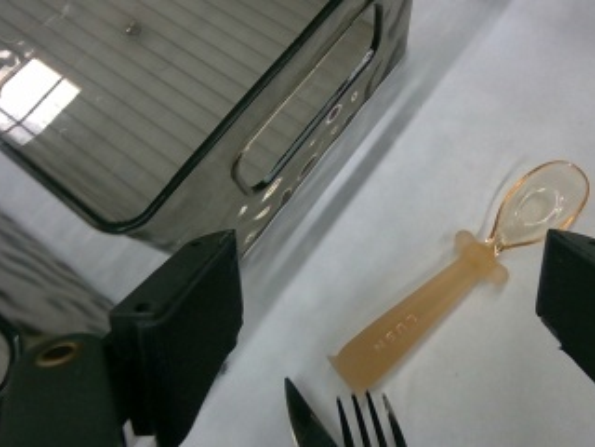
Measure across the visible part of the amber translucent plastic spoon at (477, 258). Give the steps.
Real size: about 14.0 cm
Endpoints: (342, 375), (581, 170)
Size in the image = sqrt((581 - 342)^2 + (375 - 170)^2) = 315 px
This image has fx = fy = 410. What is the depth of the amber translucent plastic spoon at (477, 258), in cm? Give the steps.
Depth = focal length * real size / size in the image = 410 * 14.0 / 315 = 18.2 cm
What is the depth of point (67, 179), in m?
0.192
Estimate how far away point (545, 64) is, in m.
0.203
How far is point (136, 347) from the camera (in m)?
0.062
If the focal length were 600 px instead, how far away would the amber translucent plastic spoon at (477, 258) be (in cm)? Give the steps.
Depth = focal length * real size / size in the image = 600 * 14.0 / 315 = 26.7 cm
